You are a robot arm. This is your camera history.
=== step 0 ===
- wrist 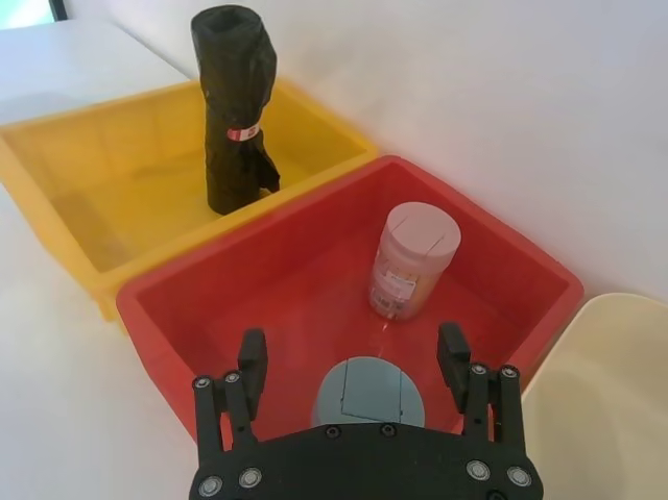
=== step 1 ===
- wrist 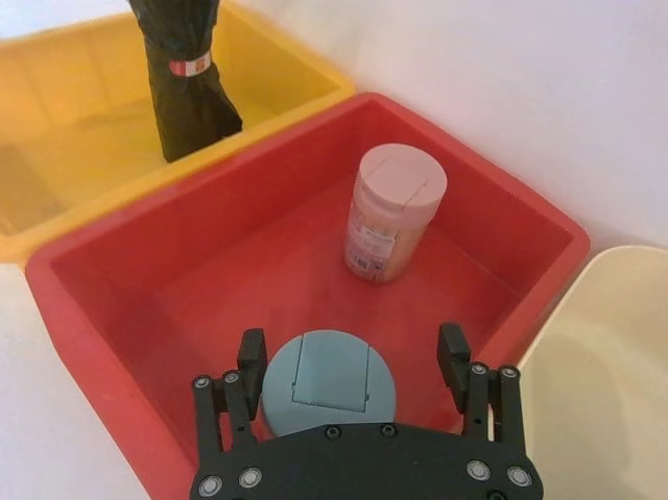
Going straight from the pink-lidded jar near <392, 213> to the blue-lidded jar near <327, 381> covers 4 inches.
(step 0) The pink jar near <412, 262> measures 2 inches across.
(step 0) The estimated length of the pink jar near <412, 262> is 3 inches.
